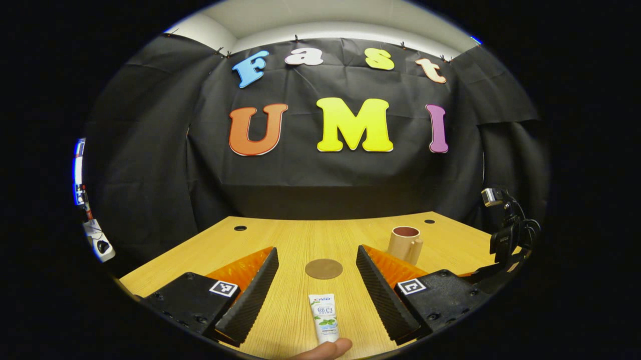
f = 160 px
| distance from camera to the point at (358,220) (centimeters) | 68.0 |
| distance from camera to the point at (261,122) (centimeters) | 64.6 |
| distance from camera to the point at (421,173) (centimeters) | 67.2 |
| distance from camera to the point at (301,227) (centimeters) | 60.9 |
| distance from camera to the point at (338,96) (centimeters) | 64.7 |
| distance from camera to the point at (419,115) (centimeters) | 63.6 |
